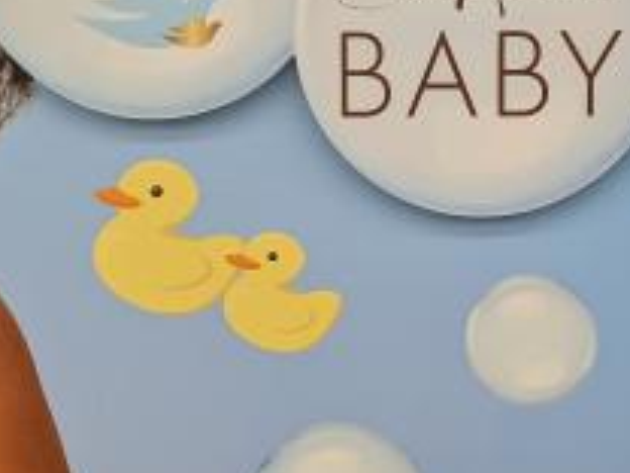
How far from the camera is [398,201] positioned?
1224mm

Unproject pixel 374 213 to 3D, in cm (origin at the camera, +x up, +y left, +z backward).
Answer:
(2, -5, -123)

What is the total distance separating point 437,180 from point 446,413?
189 millimetres

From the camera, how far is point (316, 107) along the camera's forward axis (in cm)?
122

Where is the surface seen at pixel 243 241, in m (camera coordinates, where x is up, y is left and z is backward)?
(0.00, 0.06, -1.24)

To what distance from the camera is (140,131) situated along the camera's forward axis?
1.24 m

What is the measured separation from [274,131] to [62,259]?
201 mm

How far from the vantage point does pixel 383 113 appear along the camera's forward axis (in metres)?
1.22

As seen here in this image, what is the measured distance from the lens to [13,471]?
4.13ft

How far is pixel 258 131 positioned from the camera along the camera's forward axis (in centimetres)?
123

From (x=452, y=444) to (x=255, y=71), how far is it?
34 cm

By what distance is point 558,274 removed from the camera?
1.22 meters

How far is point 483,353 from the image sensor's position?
1.23 metres

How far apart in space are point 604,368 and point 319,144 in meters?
0.29

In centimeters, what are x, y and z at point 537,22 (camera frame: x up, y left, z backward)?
(17, -18, -121)

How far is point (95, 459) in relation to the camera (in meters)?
1.26
